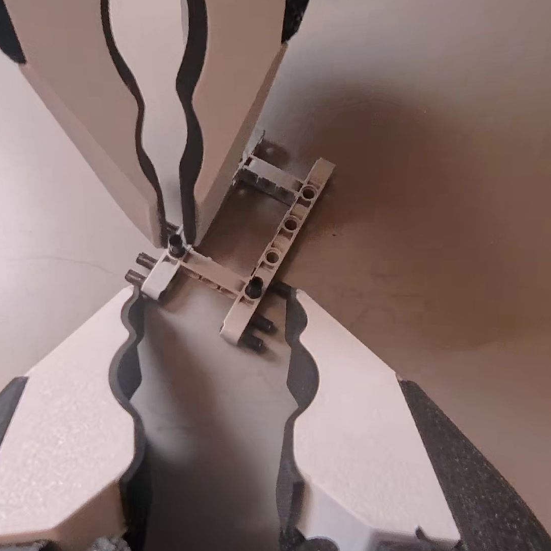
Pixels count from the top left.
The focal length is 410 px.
From where the picture was taken, pixel <64, 377> is about 8.4 cm away.
Between pixel <256, 461> and pixel <289, 79>, the one lying at greater depth is pixel <289, 79>.
Between pixel <453, 145> and pixel <309, 184>, the more distant from the lens is pixel <453, 145>.
Pixel <17, 503> sits 5.6 cm from the camera.
The range from the camera to pixel <484, 254> is 18.5 cm.
